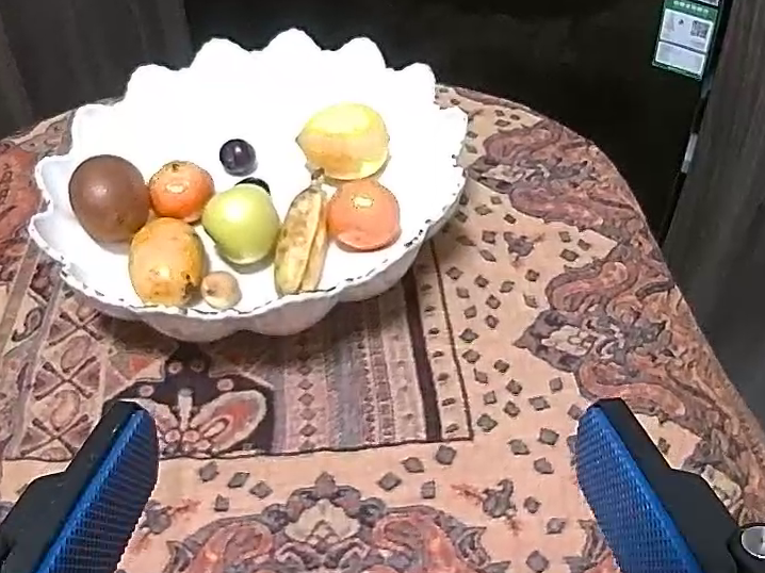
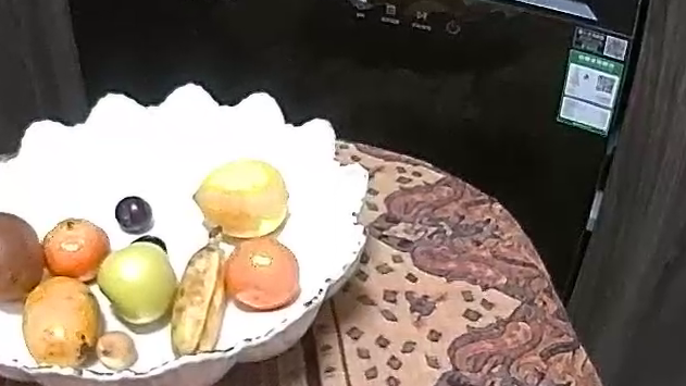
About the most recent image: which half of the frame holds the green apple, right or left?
Left
